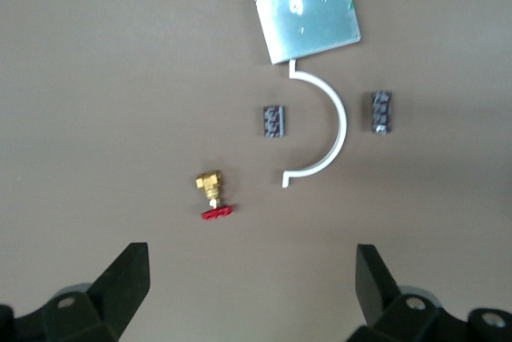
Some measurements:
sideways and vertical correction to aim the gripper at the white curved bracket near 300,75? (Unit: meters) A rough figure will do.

Right: 0.05 m; up: 0.11 m.

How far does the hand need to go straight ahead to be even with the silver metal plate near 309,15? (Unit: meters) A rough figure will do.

About 0.35 m.

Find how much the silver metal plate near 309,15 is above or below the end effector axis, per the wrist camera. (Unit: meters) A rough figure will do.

Up: 0.19 m.

